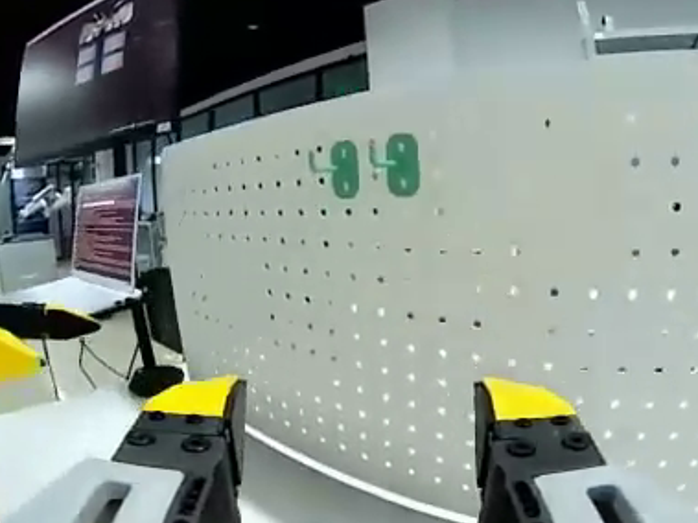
Q1. Which is nearer in depth, the surface at (x=260, y=514) or the surface at (x=258, y=367)?
A1. the surface at (x=260, y=514)

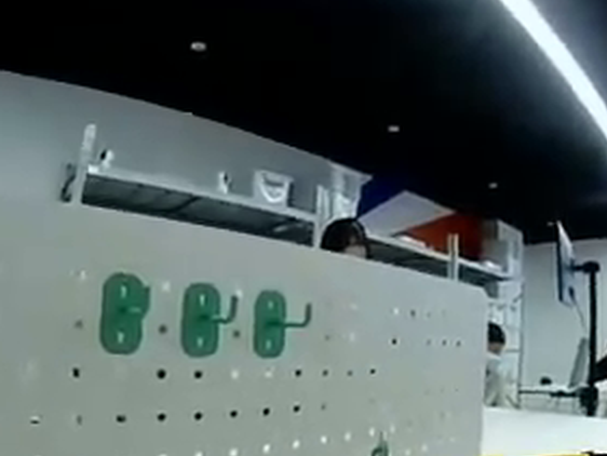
Q2. Which is nearer in depth, the surface at (x=564, y=299) or the surface at (x=541, y=361)?
A2. the surface at (x=564, y=299)

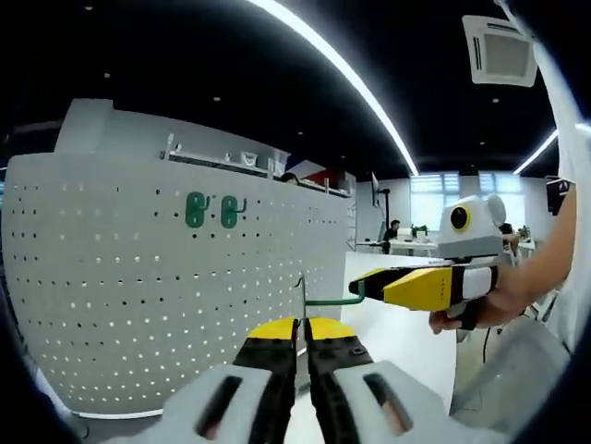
Q3. Which is nearer in depth, the surface at (x=434, y=155) or the surface at (x=368, y=316)?
A3. the surface at (x=368, y=316)

